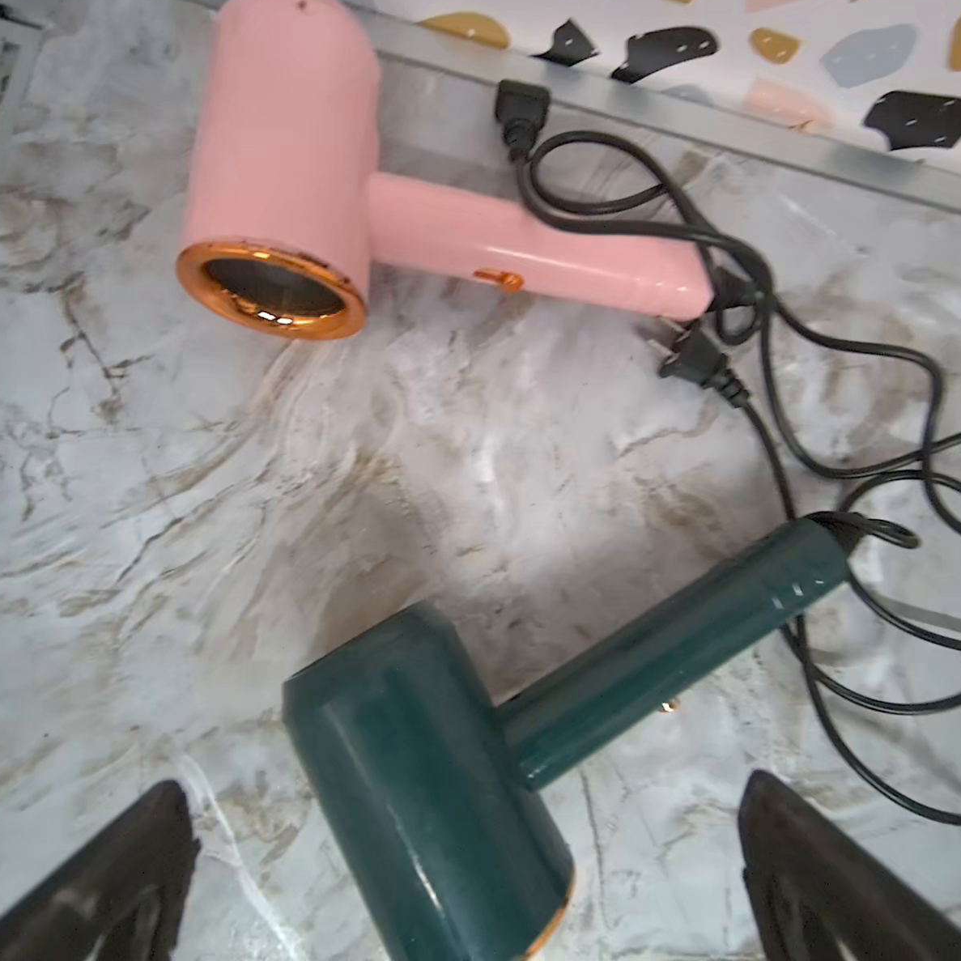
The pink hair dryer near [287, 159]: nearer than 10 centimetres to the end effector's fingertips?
no

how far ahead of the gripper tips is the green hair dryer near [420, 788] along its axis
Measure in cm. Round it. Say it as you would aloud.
six centimetres

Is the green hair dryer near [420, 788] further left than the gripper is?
yes

